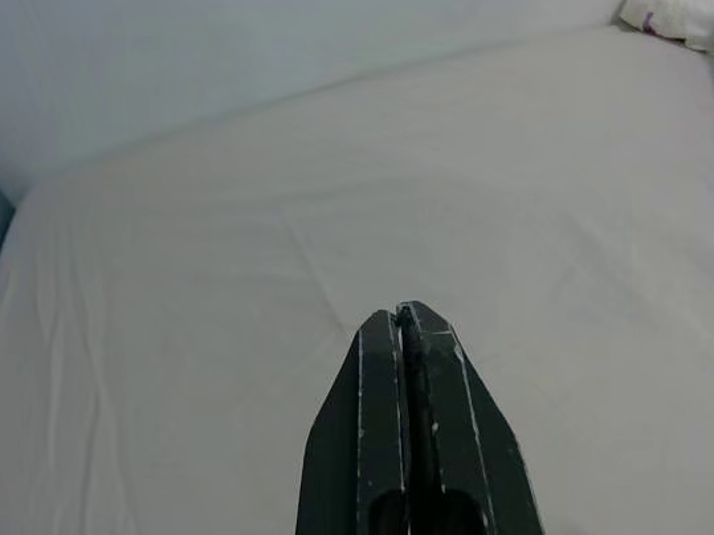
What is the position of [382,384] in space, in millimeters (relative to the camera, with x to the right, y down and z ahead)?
(4, 17, 78)

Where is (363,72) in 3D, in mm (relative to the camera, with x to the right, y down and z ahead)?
(11, -314, 873)

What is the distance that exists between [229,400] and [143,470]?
89mm

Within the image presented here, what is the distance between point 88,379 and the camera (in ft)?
1.76

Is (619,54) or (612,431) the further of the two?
(619,54)

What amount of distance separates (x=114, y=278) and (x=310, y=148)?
314 millimetres

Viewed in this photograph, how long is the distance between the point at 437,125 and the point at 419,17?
20.6 centimetres

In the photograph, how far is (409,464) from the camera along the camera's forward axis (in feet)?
0.23

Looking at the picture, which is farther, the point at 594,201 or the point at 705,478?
the point at 594,201

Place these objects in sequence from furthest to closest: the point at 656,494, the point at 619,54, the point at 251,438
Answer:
the point at 619,54 > the point at 251,438 > the point at 656,494

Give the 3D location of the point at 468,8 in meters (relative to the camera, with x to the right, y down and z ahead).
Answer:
(0.176, -0.408, 0.853)

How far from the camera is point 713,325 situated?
0.45 metres

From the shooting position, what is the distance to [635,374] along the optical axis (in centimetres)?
43.6

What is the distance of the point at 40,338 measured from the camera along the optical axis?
583 millimetres

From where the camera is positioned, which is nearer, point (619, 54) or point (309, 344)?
point (309, 344)

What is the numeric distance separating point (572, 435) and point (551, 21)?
29.51 inches

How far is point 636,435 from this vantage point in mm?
404

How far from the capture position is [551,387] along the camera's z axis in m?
0.44

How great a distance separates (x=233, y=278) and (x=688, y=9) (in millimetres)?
807

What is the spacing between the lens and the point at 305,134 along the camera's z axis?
0.79 meters

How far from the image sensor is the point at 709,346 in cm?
44.1

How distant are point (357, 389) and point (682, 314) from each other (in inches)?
18.88

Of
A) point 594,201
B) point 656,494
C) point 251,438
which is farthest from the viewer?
point 594,201
